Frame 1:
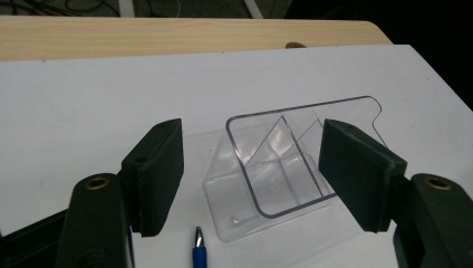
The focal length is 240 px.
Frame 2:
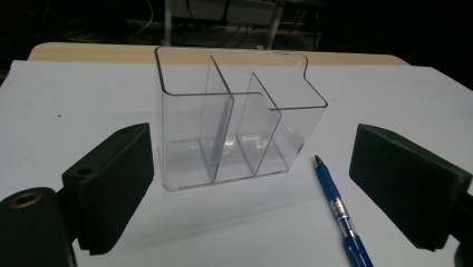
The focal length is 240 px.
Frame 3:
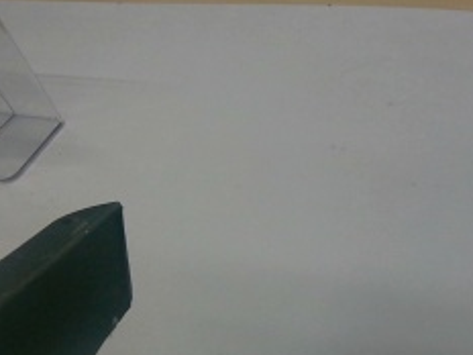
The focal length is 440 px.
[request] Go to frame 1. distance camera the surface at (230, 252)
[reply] Close to 0.201 m.
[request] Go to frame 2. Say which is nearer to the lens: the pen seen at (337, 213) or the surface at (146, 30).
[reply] That would be the pen seen at (337, 213).
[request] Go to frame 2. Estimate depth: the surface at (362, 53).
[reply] It's roughly 1.309 m from the lens.
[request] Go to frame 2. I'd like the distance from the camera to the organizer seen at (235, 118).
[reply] The organizer seen at (235, 118) sits about 0.167 m away.
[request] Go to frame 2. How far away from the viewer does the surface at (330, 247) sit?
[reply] About 0.200 m.
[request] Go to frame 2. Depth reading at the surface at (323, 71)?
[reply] It's 0.427 m away.
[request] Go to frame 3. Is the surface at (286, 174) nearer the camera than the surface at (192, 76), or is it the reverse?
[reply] The nearer one is the surface at (286, 174).
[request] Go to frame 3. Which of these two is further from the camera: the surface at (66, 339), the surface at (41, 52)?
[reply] I'd go with the surface at (41, 52).
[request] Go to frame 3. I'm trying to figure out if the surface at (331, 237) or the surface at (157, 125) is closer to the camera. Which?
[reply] Closer: the surface at (331, 237)
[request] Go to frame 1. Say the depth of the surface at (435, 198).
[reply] Roughly 0.063 m from the viewpoint.
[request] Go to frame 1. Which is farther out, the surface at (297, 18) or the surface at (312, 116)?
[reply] The farther one is the surface at (297, 18).
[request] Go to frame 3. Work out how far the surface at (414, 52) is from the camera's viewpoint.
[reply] It's roughly 0.297 m from the lens.
